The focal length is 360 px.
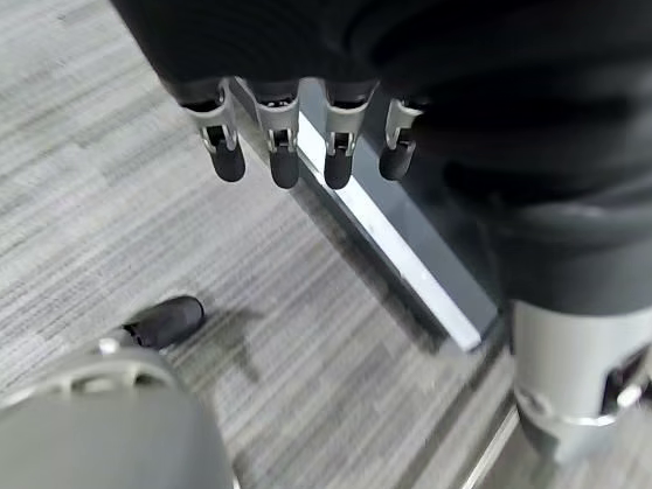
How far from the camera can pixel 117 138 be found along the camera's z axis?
2.040 ft

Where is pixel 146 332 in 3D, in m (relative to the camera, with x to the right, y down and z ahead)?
(-0.258, 0.127, 0.530)

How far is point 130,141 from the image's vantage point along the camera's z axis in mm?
628

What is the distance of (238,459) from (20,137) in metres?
0.601

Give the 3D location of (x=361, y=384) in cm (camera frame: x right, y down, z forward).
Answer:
(6.6, 26.3, 67.2)

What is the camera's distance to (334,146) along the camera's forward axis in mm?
151

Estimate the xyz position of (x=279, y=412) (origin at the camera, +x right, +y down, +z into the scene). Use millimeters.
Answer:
(-79, 286, 610)

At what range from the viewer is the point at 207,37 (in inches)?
2.69

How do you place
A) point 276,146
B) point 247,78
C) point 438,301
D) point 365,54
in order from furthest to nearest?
point 438,301, point 276,146, point 247,78, point 365,54

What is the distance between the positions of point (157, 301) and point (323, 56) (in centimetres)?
59.6

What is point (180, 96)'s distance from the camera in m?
0.110

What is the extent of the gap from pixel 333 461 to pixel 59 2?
0.905m

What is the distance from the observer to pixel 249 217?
66.9 cm

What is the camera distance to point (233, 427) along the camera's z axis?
581 mm

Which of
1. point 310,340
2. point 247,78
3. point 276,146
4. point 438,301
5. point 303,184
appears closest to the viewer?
point 247,78

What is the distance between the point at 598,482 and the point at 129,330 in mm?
1061

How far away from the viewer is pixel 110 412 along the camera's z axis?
0.170m

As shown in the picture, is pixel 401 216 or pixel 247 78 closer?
pixel 247 78

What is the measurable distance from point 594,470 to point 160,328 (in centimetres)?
100.4

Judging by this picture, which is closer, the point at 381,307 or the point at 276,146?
the point at 276,146

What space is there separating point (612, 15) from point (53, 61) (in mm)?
791

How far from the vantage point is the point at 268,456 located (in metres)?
0.589

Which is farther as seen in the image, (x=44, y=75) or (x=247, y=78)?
(x=44, y=75)
